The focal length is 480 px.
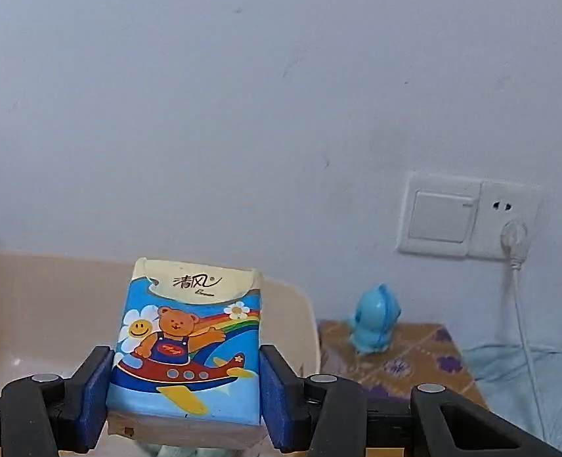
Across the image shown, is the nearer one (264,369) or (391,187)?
(264,369)

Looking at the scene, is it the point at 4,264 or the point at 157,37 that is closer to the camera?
the point at 4,264

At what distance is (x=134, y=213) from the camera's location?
50.4 centimetres

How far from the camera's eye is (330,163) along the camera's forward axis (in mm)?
498

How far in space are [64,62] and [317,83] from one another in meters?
0.26

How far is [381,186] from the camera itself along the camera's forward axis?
0.51 m

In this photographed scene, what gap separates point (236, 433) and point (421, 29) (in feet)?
1.46

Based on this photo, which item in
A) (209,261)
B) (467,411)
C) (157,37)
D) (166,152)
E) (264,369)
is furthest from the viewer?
(209,261)

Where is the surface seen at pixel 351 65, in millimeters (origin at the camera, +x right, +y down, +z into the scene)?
(74, -159, 463)

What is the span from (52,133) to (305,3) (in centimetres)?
29.0

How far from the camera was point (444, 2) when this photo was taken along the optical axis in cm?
44.4

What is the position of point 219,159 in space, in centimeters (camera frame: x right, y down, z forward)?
(-6.1, -7.0, 48.9)

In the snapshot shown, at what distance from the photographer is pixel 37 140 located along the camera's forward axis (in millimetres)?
467

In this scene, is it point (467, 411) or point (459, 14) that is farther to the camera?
point (459, 14)

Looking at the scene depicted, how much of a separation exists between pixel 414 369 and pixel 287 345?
6.93 inches

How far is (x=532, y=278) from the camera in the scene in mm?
560

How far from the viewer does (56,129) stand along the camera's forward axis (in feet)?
1.53

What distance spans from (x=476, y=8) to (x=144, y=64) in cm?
34.8

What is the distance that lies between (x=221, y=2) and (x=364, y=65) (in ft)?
0.49

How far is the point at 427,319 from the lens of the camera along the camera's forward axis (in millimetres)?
571

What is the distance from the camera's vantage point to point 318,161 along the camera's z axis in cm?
49.6

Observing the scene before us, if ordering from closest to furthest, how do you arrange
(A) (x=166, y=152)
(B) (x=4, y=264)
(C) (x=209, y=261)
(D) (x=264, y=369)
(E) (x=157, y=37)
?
(D) (x=264, y=369), (B) (x=4, y=264), (E) (x=157, y=37), (A) (x=166, y=152), (C) (x=209, y=261)

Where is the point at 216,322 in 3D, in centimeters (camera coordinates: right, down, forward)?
(-1.8, 2.7, 14.1)
